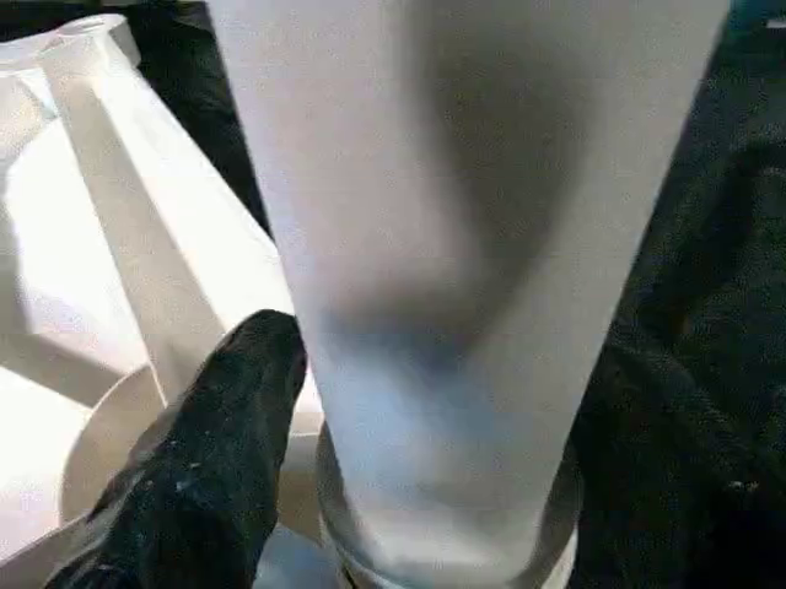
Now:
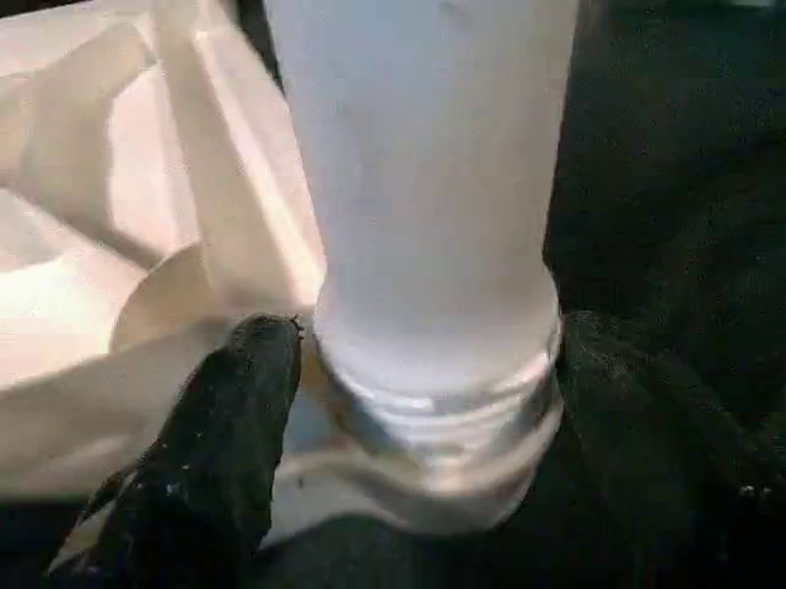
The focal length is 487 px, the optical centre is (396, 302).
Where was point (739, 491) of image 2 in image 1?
on the gripper
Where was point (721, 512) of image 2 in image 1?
on the gripper
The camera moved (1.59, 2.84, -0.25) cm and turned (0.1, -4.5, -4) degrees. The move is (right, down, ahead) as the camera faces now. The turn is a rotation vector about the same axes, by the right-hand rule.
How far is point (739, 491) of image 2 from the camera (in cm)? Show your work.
Same point in image 1: it moves with the camera, so can't triangulate
Depth ≈ 6.1 cm
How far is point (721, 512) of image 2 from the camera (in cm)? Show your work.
Same point in image 1: it moves with the camera, so can't triangulate
Depth ≈ 6.2 cm
